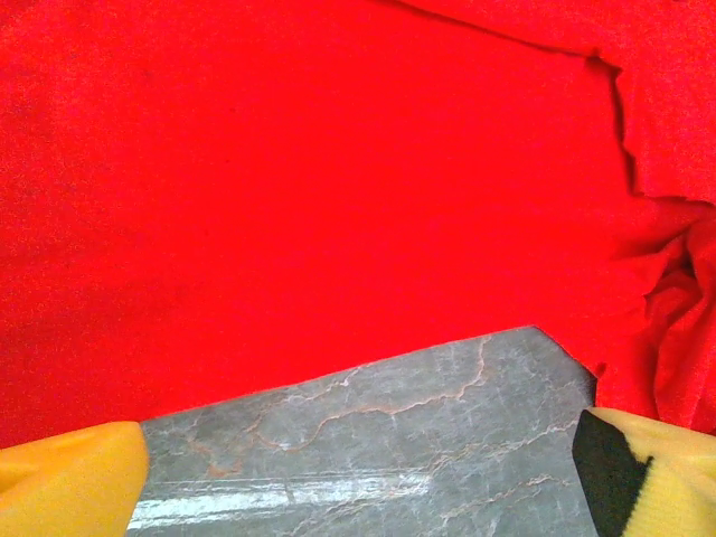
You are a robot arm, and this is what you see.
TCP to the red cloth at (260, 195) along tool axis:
123 millimetres
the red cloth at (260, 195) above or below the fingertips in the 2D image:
above
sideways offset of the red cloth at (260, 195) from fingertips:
45 millimetres left
